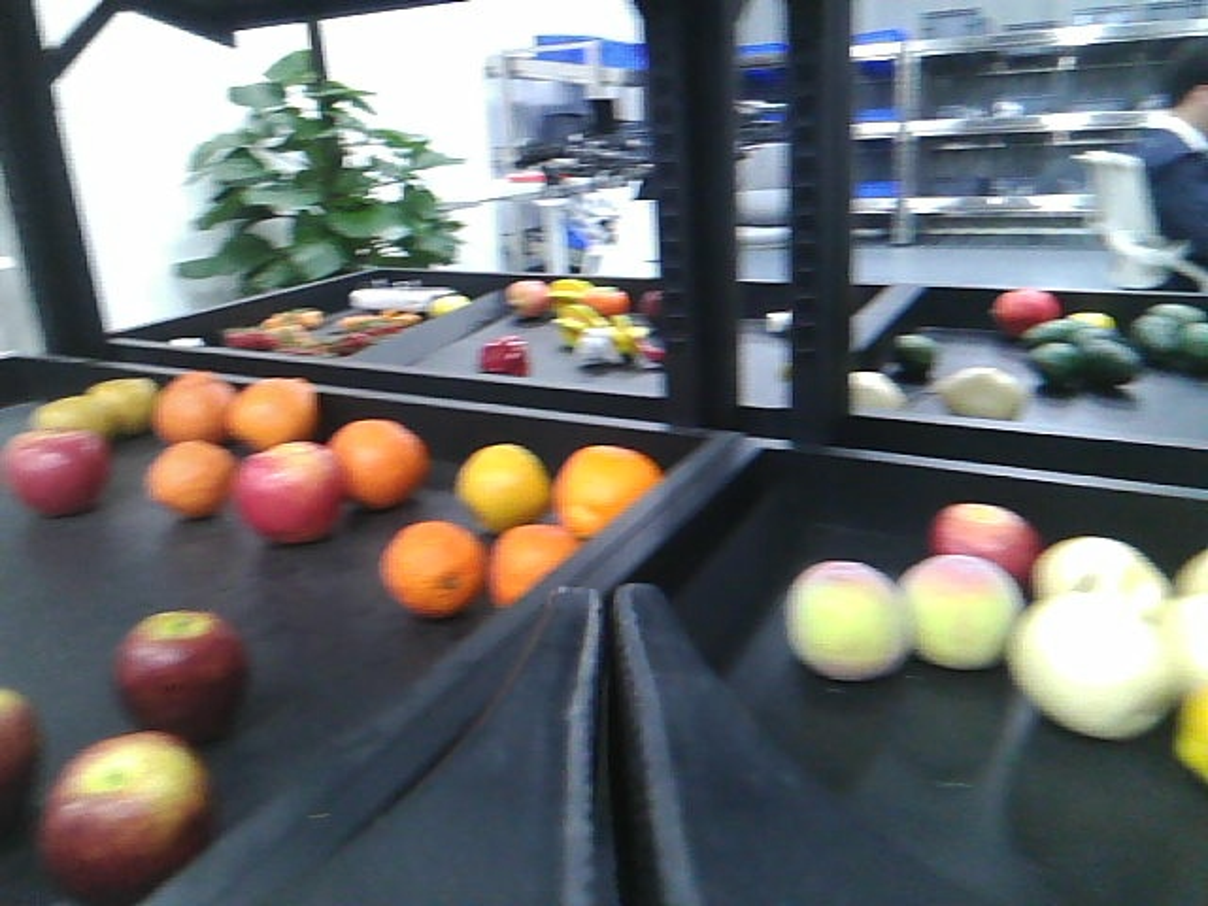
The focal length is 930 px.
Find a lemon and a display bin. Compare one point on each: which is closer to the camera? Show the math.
Lemon: pixel (501, 482), depth ≈ 84.5 cm
Display bin: pixel (774, 782), depth ≈ 7.5 cm
Depths: 7.5 < 84.5
Closer to the camera: display bin
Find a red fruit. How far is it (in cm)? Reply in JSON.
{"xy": [1016, 310], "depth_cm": 142.0}
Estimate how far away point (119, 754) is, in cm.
46.1
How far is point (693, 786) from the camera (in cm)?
7.4
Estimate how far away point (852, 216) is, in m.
0.864
